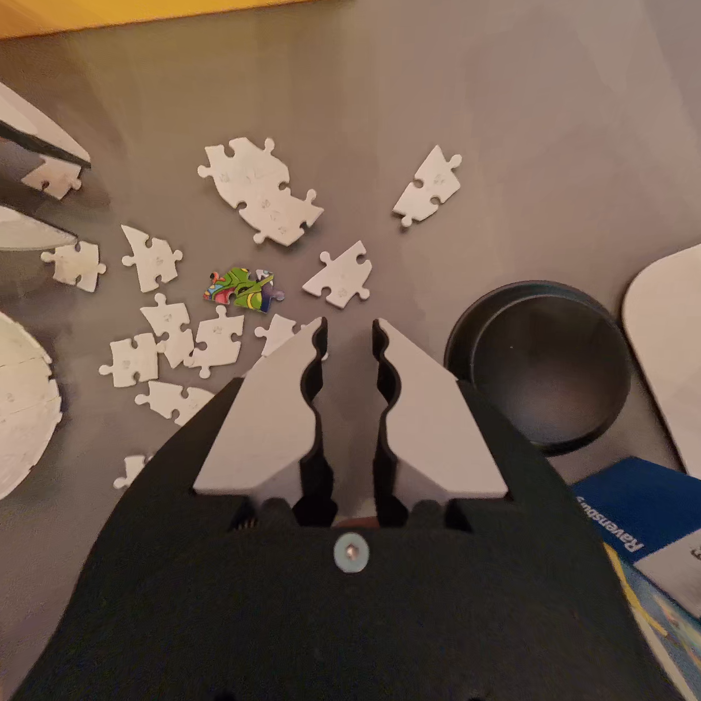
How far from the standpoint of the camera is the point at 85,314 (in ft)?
0.58

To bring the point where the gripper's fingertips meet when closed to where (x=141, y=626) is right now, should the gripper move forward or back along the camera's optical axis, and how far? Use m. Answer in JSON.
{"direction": "back", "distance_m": 0.111}

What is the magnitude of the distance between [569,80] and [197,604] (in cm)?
25.5

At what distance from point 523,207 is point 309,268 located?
0.394 ft

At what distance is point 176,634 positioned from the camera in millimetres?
41

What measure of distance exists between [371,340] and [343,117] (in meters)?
0.13

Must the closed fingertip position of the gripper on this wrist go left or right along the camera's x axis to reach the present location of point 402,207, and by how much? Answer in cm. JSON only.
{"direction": "right", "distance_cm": 2.7}

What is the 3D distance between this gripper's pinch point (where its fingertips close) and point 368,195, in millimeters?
74

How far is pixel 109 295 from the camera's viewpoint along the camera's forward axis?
0.18 m

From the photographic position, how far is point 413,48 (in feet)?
0.54

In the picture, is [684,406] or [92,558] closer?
[92,558]

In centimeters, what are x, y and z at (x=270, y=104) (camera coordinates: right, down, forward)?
(-4.6, -14.3, 17.1)

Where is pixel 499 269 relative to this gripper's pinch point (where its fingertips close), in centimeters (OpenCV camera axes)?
(7.9, -2.9, 0.5)

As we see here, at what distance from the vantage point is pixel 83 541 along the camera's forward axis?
0.17 m

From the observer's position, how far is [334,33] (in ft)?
0.55

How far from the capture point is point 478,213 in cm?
16.0

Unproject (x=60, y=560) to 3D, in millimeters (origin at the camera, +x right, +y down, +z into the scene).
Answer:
(-173, 125, 176)

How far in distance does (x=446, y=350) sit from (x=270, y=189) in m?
0.13

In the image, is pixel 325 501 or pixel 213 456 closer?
pixel 213 456

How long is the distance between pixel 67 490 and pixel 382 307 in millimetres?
216

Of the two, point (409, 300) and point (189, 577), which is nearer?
point (189, 577)

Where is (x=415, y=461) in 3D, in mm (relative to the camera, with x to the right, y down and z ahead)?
(15, 26, 69)

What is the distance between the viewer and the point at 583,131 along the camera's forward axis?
155 mm

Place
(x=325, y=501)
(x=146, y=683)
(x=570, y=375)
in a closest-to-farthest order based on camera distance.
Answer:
1. (x=146, y=683)
2. (x=570, y=375)
3. (x=325, y=501)

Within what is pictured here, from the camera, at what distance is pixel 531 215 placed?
157mm

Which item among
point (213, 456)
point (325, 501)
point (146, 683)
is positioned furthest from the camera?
point (325, 501)

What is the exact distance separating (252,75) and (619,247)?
22.5 centimetres
